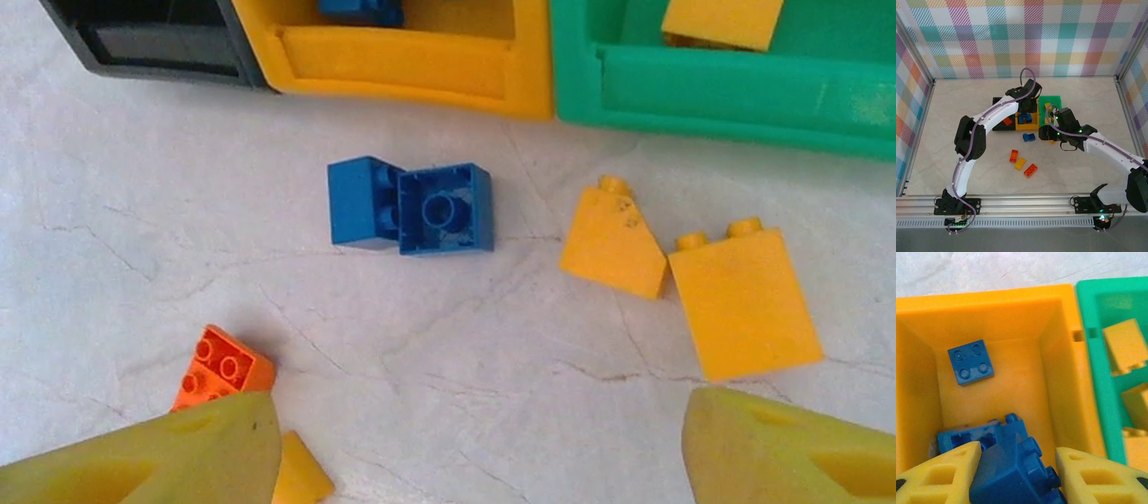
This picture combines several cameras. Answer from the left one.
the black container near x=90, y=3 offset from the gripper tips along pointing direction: 22.0 centimeters.
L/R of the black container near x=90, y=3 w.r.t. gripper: Left.
